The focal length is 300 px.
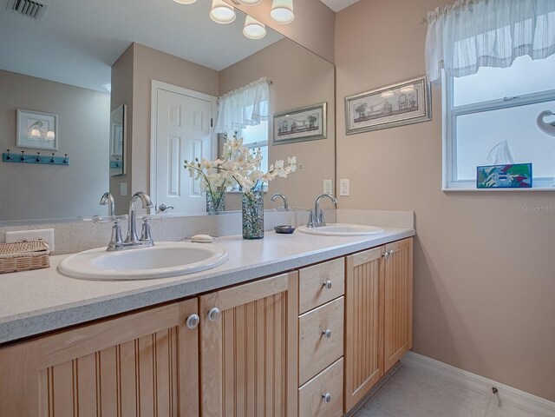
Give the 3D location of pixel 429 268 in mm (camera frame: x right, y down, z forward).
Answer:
(899, 351, 1801)

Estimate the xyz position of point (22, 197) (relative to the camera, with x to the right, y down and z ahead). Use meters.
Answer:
(-0.83, -0.04, 0.99)

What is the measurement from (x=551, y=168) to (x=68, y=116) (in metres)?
2.08

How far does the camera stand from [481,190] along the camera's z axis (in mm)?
1574

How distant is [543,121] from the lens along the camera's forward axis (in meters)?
1.44

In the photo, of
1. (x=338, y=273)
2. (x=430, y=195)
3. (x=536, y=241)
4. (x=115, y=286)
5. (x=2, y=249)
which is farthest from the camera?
(x=430, y=195)

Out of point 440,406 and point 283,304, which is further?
point 440,406

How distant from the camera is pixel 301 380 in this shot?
42.4 inches

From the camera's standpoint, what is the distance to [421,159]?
1.79 meters

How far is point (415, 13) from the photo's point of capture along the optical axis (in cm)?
182

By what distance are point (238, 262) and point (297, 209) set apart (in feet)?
3.80

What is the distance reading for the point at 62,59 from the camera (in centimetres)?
109

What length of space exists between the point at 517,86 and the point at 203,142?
5.29ft

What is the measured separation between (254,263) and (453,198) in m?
1.33

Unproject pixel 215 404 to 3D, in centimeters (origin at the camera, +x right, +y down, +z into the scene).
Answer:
(-16, 52, 81)

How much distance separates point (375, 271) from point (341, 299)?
0.31 m

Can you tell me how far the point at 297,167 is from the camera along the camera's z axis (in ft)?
6.66

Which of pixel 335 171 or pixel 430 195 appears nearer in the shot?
pixel 430 195

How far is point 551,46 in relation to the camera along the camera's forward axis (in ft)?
4.42

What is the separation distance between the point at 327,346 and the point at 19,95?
137 centimetres

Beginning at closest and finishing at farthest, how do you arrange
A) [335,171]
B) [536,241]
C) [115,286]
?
[115,286] < [536,241] < [335,171]

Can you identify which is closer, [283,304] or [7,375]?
[7,375]

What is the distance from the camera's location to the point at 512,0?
56.3 inches
